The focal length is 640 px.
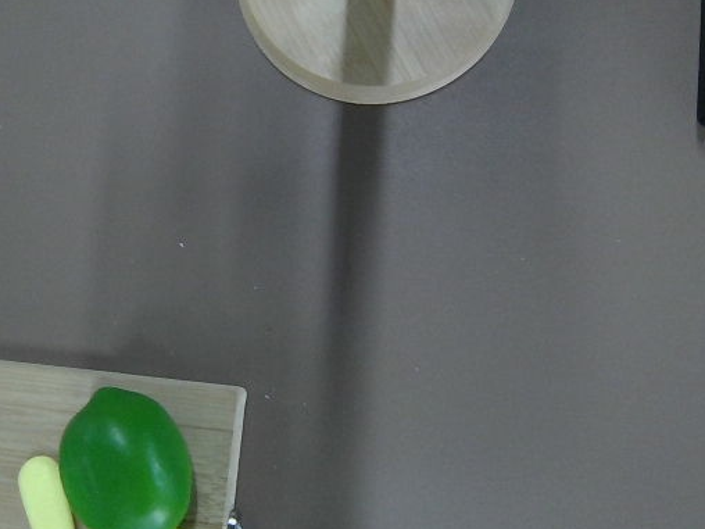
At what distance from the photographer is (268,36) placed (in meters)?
0.338

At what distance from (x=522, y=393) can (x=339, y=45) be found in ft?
0.659

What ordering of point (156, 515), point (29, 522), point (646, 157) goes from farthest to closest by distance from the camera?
point (646, 157), point (29, 522), point (156, 515)

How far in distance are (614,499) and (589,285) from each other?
0.342 feet

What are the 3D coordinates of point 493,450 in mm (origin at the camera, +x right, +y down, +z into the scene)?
(69, 92, 317)

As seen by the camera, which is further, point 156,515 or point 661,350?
point 661,350

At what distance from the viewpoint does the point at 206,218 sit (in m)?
0.339

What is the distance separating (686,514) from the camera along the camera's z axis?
1.014 feet

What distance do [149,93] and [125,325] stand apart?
126 mm

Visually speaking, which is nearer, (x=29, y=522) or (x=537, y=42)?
(x=29, y=522)

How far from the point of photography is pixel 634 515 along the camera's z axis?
1.017ft

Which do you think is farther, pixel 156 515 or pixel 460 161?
pixel 460 161

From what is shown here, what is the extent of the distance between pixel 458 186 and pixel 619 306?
3.92 inches

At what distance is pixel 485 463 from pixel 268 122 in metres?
0.207

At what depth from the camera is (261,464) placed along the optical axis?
1.052 feet

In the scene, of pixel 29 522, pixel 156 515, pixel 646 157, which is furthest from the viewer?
pixel 646 157

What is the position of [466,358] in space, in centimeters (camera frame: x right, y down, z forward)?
(5.7, 4.7, 32.3)

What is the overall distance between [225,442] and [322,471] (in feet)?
0.167

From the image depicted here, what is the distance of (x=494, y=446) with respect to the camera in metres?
0.317

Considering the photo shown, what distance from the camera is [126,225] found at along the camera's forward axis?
34.0cm

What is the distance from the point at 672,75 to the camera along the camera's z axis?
0.336 m

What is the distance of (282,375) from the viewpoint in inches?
12.84

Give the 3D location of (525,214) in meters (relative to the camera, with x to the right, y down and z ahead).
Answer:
(0.088, -0.025, 0.331)
